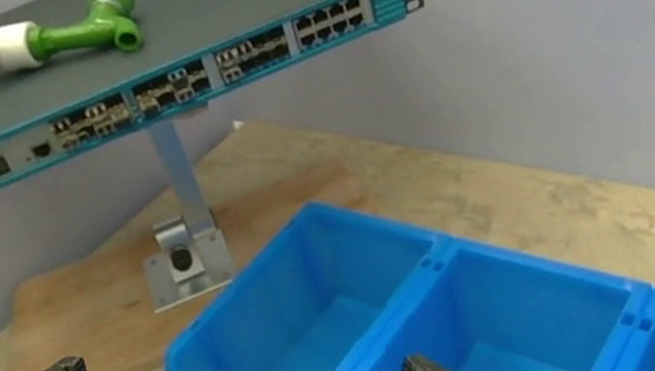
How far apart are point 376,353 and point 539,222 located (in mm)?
312

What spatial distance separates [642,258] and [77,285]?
1.992ft

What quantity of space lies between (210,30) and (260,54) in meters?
0.04

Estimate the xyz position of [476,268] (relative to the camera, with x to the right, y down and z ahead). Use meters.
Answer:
(0.117, 0.066, 0.591)

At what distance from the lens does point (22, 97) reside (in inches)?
21.69

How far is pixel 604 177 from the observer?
2.603 feet

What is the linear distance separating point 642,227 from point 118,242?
603mm

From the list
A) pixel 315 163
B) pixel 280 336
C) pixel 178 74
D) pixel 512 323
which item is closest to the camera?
pixel 178 74

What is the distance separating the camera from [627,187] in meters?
0.77

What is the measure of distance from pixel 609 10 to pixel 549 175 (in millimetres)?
201

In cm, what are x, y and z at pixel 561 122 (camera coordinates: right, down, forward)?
(24.3, -6.6, 78.6)

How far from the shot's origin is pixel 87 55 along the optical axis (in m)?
0.58

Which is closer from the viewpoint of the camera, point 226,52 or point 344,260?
point 226,52

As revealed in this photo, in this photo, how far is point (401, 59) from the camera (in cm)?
85.9

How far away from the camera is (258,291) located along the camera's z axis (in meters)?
0.64

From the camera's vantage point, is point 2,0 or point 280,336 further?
point 2,0

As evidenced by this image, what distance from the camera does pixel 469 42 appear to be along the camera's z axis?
2.604ft

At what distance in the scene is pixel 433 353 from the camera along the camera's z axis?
0.59 metres

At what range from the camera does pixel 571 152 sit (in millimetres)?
799

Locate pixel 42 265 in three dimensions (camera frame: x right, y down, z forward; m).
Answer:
(-0.367, 0.103, 0.895)

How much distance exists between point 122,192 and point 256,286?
0.41 metres

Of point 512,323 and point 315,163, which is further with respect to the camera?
point 315,163

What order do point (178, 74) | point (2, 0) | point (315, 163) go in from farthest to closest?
point (315, 163) > point (2, 0) > point (178, 74)
